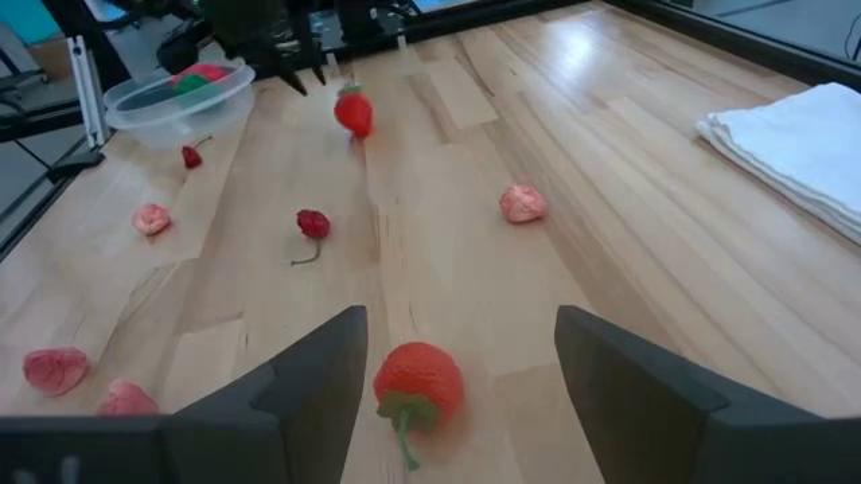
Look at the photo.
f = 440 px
(1) Would a small rightward shift of the gripper, as seen by the wrist camera, take it away from or toward the red fruit at pixel [354, 112]? Return JSON.
Solution: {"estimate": "away from"}
(2) If the photo is cropped starting at the lower edge, would the red fruit at pixel [354, 112] be removed before the strawberry at pixel [420, 378]? Return JSON.
Solution: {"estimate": "no"}
